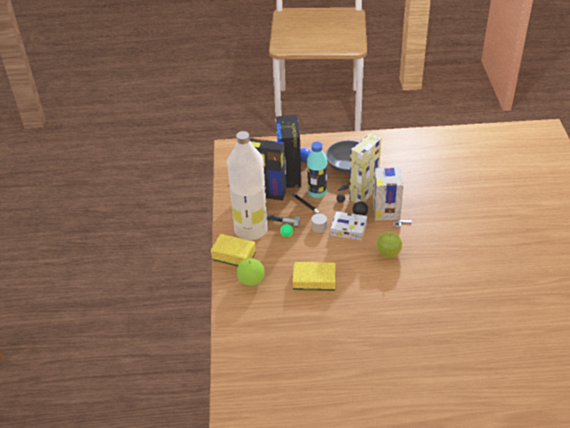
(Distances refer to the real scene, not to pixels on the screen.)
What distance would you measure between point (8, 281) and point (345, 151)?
164.9 centimetres

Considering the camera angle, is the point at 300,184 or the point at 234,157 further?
the point at 300,184

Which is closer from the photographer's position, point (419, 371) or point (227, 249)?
point (419, 371)

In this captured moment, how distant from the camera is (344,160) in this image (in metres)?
2.294

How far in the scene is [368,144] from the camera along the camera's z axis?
206.6 centimetres

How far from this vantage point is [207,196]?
355.2cm

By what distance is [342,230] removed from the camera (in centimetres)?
205.2

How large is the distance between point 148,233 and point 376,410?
1905 mm

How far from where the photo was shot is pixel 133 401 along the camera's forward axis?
278.0 cm

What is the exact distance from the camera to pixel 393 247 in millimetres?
1971

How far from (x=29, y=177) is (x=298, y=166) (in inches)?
76.95

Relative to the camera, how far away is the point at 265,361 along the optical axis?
1.791 m

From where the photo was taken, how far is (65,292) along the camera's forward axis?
316.4 cm

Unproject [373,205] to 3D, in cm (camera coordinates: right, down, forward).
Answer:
(23.9, -2.3, 214.4)

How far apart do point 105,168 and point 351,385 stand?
7.512 ft

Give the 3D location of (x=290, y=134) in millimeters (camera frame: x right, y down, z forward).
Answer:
(15, -212, 2109)

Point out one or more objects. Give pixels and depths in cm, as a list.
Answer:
- sponge [314,275]: 193.3 cm
- bottle [247,189]: 195.3 cm

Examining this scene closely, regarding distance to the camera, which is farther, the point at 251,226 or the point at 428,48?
the point at 428,48
